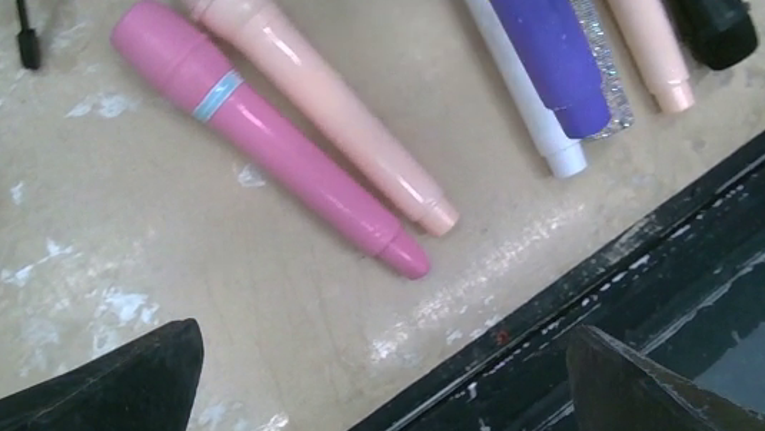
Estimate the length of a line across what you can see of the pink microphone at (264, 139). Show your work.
True size ≈ 23.5 cm
Edge pixels: (126, 12), (416, 279)
Size in the image = √((416 - 126)² + (279 - 12)²) = 394 px
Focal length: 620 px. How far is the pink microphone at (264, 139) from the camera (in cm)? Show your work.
Distance from the camera = focal length · true size / size in the image = 620 · 23.5 / 394 = 37.0 cm
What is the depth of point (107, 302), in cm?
37.5
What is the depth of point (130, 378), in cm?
11.0
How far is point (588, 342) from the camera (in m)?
0.134
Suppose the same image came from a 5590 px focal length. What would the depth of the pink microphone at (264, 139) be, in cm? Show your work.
Distance from the camera = focal length · true size / size in the image = 5590 · 23.5 / 394 = 333.4 cm
